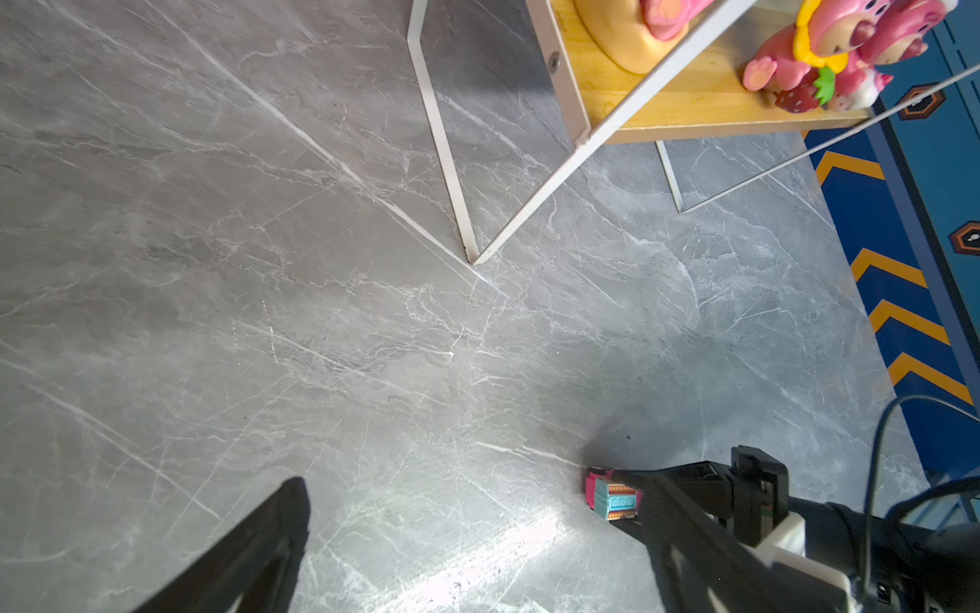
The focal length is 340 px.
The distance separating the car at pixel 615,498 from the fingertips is 221mm.
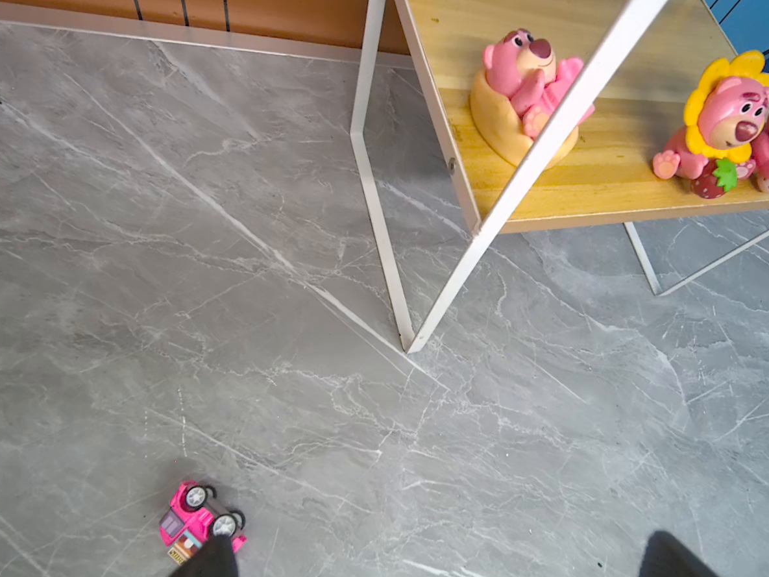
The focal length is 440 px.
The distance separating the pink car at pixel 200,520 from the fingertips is 202mm.
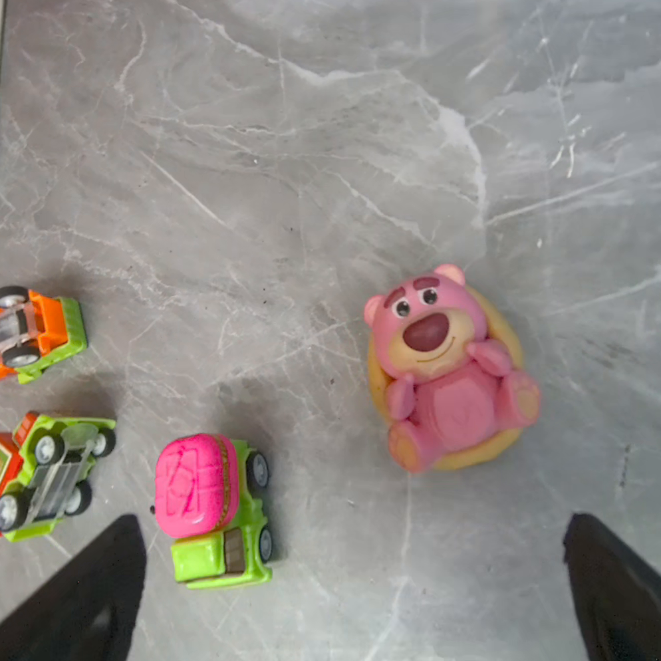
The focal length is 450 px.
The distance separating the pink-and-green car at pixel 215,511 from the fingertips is 71mm.
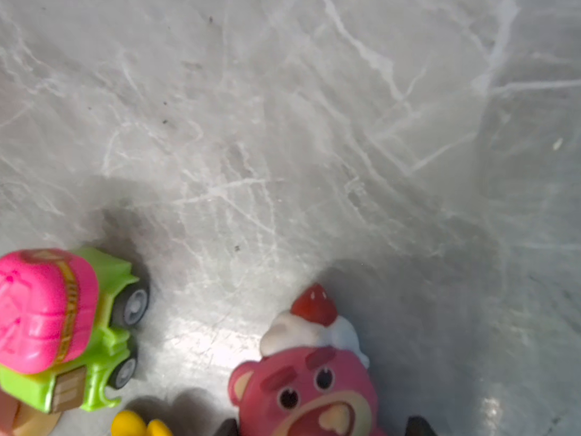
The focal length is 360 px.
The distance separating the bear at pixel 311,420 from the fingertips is 16mm.
